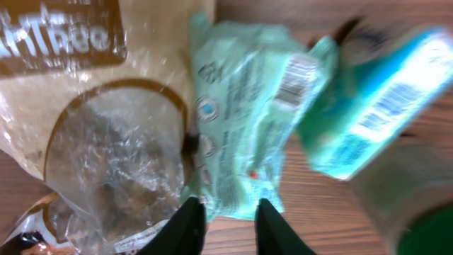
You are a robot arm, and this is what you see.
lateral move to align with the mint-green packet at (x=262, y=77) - Right by 1.7 cm
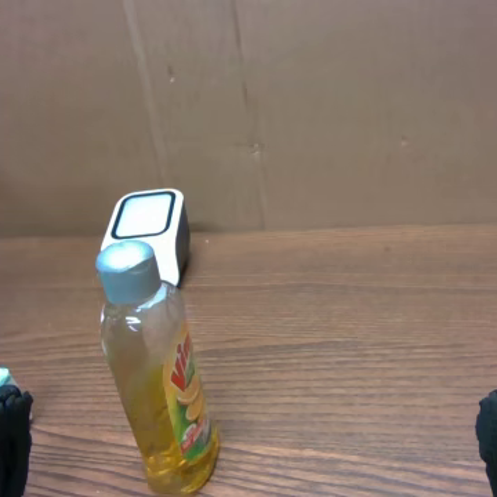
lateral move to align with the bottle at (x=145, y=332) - Left by 6.5 cm
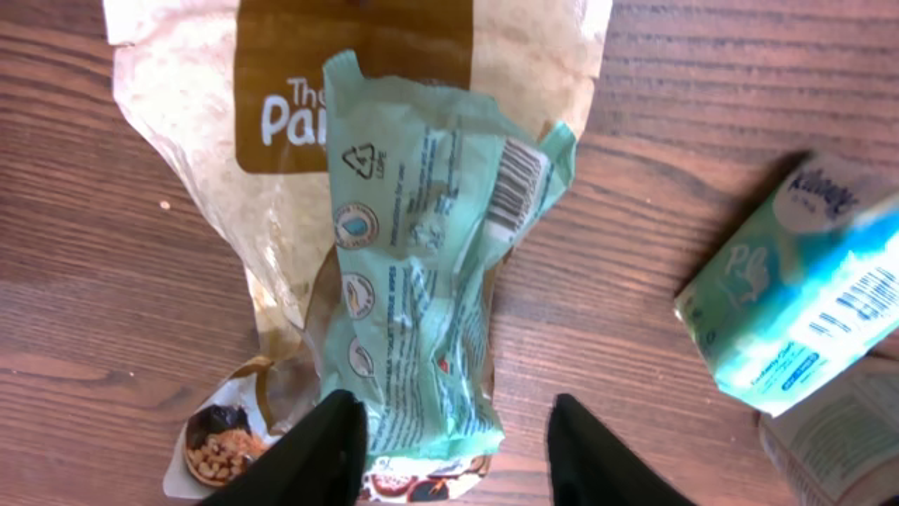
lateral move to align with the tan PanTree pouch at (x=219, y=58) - Left by 6.5 cm
